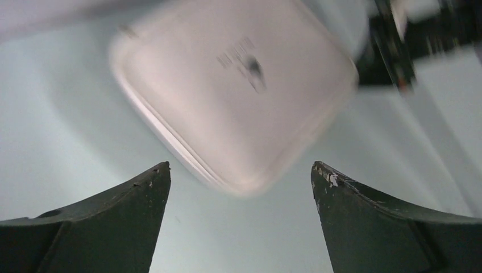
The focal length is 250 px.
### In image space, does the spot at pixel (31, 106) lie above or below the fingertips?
Above.

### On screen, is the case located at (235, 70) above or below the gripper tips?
Above.

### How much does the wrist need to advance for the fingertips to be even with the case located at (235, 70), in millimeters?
164mm.

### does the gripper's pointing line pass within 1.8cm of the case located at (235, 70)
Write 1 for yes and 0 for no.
0

